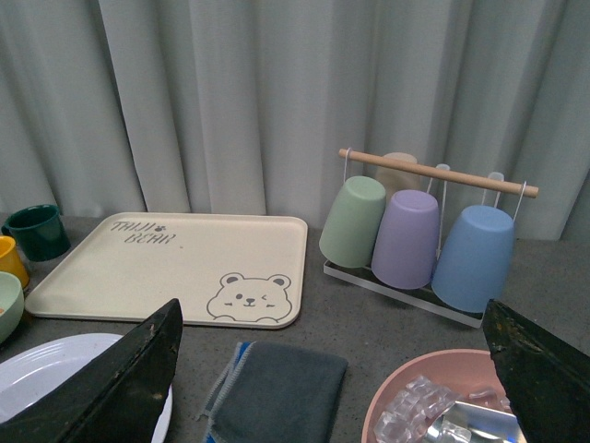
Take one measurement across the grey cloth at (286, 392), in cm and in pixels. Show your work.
Real size ≈ 13.3 cm
Edge pixels: (212, 392), (338, 392)
Size in the image = 338 - 212 = 126 px
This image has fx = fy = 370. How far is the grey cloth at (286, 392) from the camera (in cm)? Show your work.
Depth = focal length · real size / size in the image = 370 · 13.3 / 126 = 39.1 cm
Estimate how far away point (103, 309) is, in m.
0.505
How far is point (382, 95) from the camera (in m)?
0.589
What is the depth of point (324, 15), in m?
0.500
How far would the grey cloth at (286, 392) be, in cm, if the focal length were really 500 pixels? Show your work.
Depth = focal length · real size / size in the image = 500 · 13.3 / 126 = 52.8 cm
